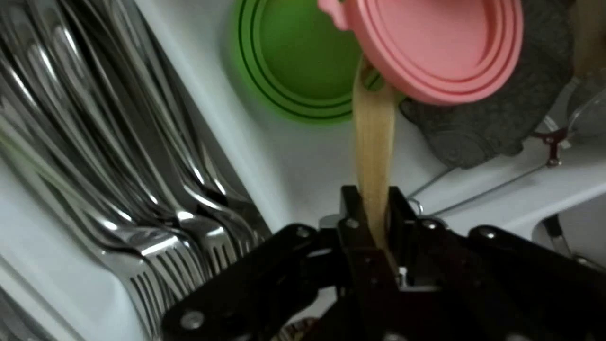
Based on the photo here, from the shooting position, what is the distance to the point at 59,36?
0.161 m

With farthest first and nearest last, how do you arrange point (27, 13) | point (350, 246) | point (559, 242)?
point (559, 242)
point (27, 13)
point (350, 246)

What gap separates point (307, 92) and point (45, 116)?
12.8 centimetres

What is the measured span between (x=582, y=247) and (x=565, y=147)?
8.9 centimetres

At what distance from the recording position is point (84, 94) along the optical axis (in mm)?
168

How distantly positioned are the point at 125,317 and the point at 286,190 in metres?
0.125

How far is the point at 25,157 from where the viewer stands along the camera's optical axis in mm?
161

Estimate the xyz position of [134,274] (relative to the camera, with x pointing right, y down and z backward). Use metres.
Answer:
(-0.104, 0.062, -0.211)

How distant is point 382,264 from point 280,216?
95 mm

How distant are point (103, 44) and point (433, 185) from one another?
7.82 inches

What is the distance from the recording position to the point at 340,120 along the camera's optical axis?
0.620 ft

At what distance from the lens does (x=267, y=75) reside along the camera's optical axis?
0.179 metres

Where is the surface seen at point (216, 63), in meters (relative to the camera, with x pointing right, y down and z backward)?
(-0.045, -0.055, -0.177)

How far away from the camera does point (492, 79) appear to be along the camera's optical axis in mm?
142

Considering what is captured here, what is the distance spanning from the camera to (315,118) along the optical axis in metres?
0.188

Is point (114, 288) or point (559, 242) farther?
point (559, 242)

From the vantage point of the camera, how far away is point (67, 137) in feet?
0.562

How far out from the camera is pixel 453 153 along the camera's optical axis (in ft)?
0.674

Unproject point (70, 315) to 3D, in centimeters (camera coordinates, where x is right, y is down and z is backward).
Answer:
(-12.6, 7.8, -18.7)

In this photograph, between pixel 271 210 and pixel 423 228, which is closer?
pixel 423 228

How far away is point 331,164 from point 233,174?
56mm

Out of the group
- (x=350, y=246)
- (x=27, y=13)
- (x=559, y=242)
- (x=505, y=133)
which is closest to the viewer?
(x=350, y=246)
